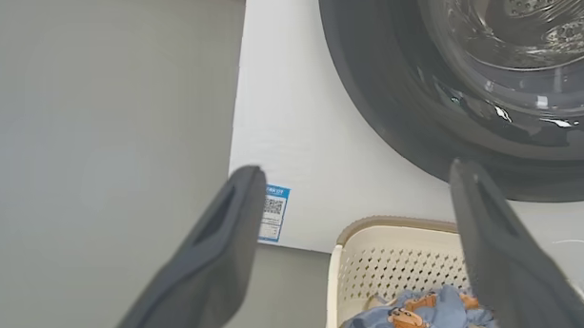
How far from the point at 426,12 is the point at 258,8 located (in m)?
0.154

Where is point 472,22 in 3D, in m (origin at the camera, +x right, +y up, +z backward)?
(0.181, 0.142, -0.447)

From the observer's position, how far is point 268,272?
65.0 centimetres

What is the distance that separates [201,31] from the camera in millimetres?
1055

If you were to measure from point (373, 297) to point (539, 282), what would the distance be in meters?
0.572

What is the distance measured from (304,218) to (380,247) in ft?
0.330

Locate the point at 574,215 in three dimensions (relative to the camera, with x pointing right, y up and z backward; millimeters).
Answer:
(355, -69, -565)

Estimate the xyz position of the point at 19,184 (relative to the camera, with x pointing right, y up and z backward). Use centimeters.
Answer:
(-36.0, -2.5, -70.0)

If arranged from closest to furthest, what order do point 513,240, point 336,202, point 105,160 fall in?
point 513,240, point 336,202, point 105,160

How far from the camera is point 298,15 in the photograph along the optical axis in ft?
1.385

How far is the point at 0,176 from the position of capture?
0.705 meters

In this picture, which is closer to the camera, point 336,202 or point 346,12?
point 346,12

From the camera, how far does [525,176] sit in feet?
1.570

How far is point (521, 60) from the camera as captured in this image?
18.48 inches

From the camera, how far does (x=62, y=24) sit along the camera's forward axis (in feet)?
3.306

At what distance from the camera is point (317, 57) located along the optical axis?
1.471 ft

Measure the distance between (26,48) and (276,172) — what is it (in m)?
0.639

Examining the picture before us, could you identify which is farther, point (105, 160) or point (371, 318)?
point (105, 160)

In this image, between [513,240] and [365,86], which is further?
[365,86]

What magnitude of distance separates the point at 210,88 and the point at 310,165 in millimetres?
432

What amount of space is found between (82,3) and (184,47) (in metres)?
0.271

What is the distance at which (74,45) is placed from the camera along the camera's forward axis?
0.957 m

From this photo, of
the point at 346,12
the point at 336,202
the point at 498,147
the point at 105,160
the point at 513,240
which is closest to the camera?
the point at 513,240
